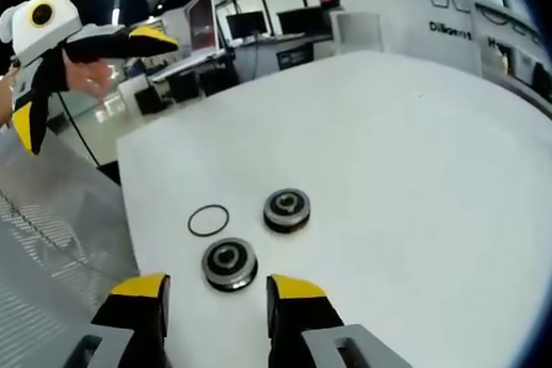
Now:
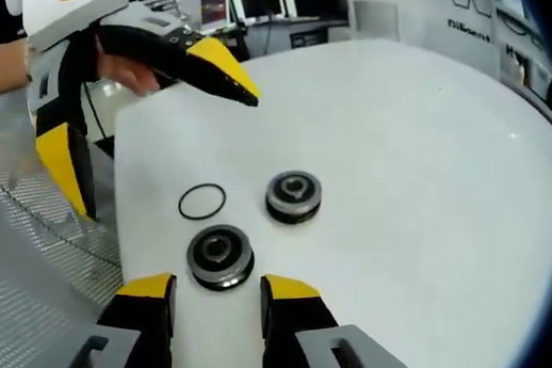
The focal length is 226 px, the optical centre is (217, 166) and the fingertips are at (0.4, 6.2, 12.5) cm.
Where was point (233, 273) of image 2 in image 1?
[241, 276]
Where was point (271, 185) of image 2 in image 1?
[267, 202]
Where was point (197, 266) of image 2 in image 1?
[211, 271]
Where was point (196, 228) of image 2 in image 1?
[206, 243]
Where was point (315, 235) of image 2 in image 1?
[311, 242]
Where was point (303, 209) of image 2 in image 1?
[295, 220]
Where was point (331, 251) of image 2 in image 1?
[323, 253]
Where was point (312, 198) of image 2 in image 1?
[302, 211]
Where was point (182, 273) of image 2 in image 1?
[196, 281]
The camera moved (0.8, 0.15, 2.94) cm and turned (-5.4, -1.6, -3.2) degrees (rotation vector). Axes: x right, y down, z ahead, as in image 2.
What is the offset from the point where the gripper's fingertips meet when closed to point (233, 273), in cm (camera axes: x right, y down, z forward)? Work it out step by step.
Match in image 1: (241, 276)
Lens distortion: too large to triangulate
Depth ≈ 12.2 cm
Right of the camera ≈ 0.9 cm
Down from the camera ≈ 6.3 cm
From the fingertips = (right, down, depth) − fingertips = (0.9, 6.3, 12.2) − (0.4, 6.2, 12.5) = (0.5, 0.1, -0.3) cm
Would the fingertips close on that exact spot? yes
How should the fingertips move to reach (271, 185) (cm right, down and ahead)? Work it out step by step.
Match in image 1: (267, 202)
Lens distortion: small
Corrected for the turn = (267, 202) rotated by (5.4, 1.6, 3.2) degrees = (272, 183)
Parallax in y = 183 − 185 = -2 px, too small to triangulate
Depth ≈ 17.2 cm
Right of the camera = (x − centre x) × depth ÷ focal length = (271 − 217) × 17.2 ÷ 226 = 4.1 cm
Down from the camera = (y − centre y) × depth ÷ focal length = (185 − 166) × 17.2 ÷ 226 = 1.4 cm
From the fingertips = (right, down, depth) − fingertips = (4.1, 1.4, 17.2) − (0.4, 6.2, 12.5) = (3.7, -4.8, 4.7) cm
Would the fingertips close on that exact spot? no
